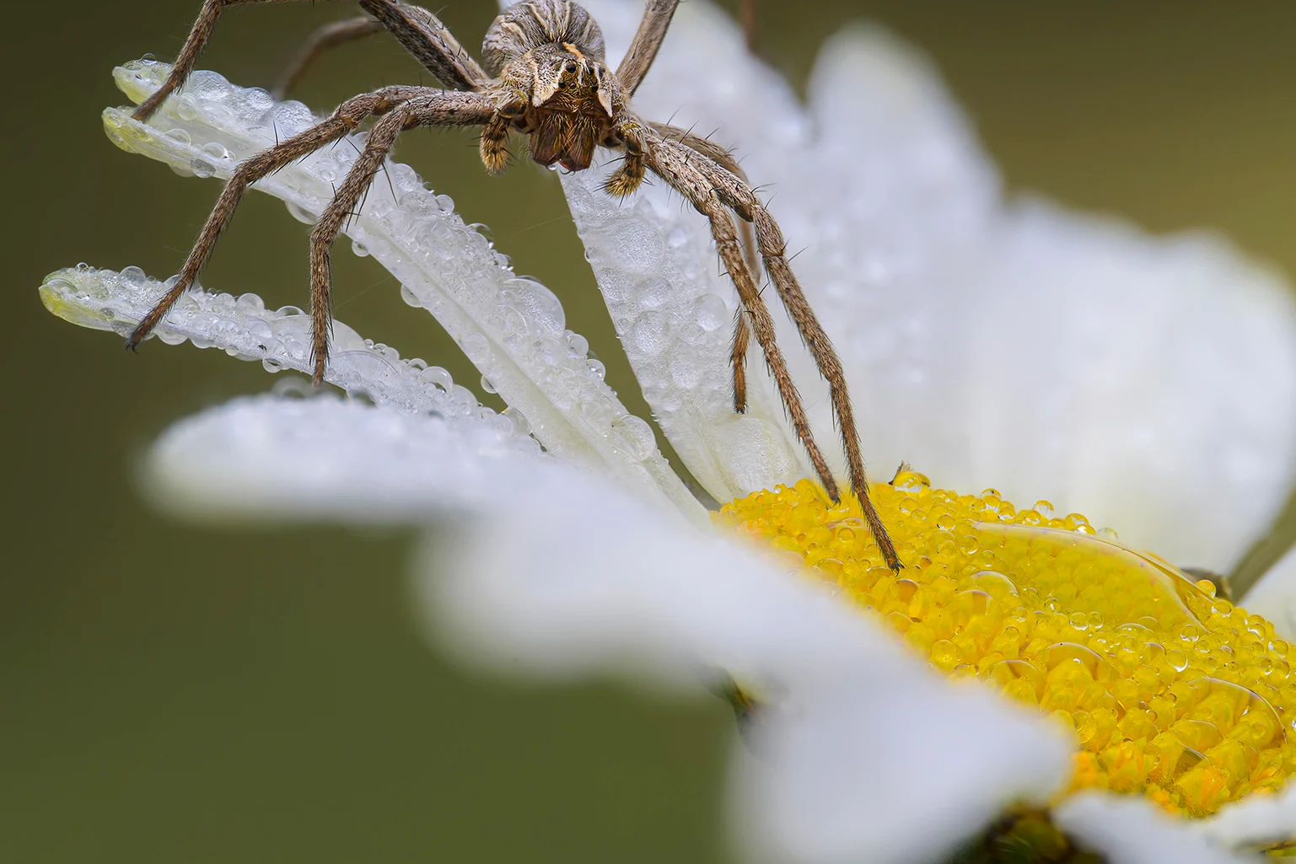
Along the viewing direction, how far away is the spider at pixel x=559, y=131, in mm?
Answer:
54
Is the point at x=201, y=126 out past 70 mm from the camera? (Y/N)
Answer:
N
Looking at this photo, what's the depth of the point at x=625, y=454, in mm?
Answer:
44
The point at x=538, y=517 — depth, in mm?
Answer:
32
